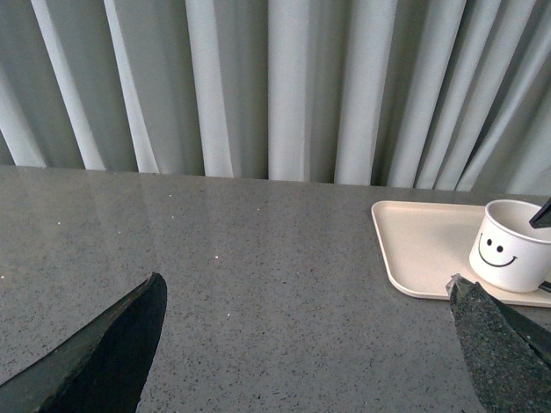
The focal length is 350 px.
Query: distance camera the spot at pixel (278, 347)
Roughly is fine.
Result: 36cm
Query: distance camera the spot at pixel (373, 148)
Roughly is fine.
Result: 66cm
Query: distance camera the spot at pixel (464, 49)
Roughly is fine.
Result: 53cm
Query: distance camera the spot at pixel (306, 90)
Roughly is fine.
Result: 59cm
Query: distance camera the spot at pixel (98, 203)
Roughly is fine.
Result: 62cm
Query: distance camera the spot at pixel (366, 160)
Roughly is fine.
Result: 67cm
